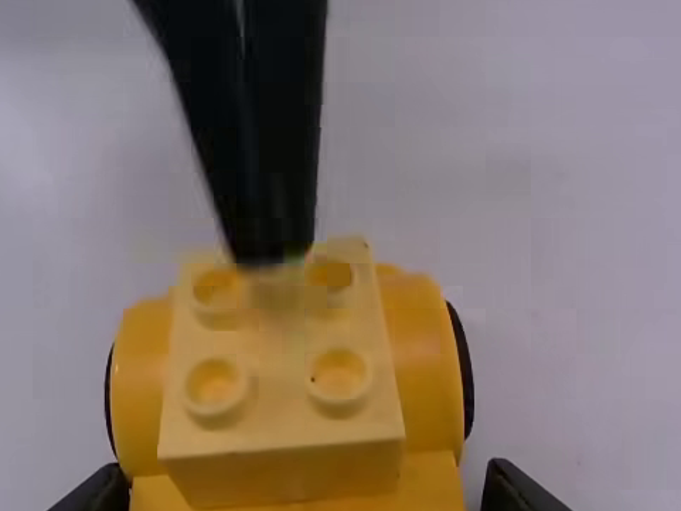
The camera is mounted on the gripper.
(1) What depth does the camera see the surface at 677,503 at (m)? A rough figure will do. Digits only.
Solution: 0.10
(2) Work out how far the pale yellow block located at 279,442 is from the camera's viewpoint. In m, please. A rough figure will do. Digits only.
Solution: 0.07
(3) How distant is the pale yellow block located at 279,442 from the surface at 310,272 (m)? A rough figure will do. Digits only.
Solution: 0.03
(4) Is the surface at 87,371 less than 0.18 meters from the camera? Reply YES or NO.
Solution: YES
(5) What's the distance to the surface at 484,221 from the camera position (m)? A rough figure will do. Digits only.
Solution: 0.15
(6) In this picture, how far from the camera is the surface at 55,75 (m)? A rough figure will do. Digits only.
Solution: 0.21
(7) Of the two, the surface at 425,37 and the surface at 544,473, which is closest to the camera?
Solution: surface at 544,473
